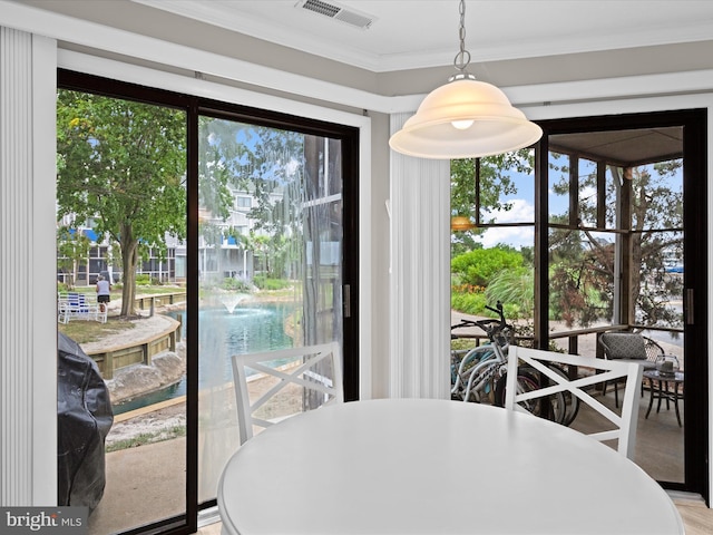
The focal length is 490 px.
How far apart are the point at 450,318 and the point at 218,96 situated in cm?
179

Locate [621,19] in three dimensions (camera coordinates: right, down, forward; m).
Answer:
(1.34, -1.26, 2.49)

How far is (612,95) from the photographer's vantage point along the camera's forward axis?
2.66 meters

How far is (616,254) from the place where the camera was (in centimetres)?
289

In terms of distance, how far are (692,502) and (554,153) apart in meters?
2.04

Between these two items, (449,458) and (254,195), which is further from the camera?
(254,195)

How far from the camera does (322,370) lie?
2986 millimetres

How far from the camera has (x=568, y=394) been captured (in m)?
2.92

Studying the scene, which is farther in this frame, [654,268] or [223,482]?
[654,268]

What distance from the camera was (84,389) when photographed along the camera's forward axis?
7.04 feet

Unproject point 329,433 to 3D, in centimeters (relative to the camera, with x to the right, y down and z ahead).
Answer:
(-9, 52, 156)

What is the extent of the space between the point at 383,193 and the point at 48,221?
1779 millimetres

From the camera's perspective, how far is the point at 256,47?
2.55 m

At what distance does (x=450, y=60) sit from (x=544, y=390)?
194 centimetres

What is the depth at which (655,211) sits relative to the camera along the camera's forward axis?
2.81m

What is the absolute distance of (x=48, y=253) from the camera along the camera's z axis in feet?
6.47

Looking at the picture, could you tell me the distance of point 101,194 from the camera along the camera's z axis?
2180 mm

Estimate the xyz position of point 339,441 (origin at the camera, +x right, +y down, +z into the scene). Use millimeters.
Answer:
(-52, 523, 1474)

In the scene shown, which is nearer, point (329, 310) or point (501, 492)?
point (501, 492)

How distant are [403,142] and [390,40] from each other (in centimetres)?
142

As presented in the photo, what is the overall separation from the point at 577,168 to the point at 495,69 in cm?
76
